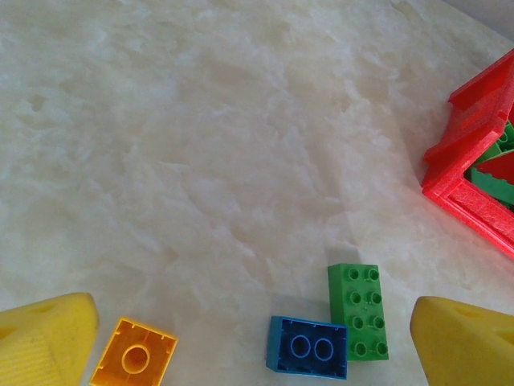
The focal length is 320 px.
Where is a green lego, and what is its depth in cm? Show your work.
Position in the image: (354, 283)
Edge pixels: (351, 264), (362, 360)
Size in the image = √((362 − 351)² + (360 − 264)²) = 97 px
Real size ≈ 6.2 cm
Distance from the camera = focal length × real size / size in the image = 320 × 6.2 / 97 = 20.5 cm
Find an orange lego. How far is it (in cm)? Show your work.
Position in the image: (138, 353)
Edge pixels: (105, 349), (163, 373)
Size in the image = √((163 − 105)² + (373 − 349)²) = 63 px
Real size ≈ 3.1 cm
Distance from the camera = focal length × real size / size in the image = 320 × 3.1 / 63 = 15.7 cm
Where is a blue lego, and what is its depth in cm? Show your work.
Position in the image: (306, 347)
Edge pixels: (268, 343), (347, 352)
Size in the image = √((347 − 268)² + (352 − 343)²) = 80 px
Real size ≈ 5.1 cm
Distance from the camera = focal length × real size / size in the image = 320 × 5.1 / 80 = 20.4 cm
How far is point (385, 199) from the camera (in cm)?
27.7
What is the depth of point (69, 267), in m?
0.198
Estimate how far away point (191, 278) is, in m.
0.214
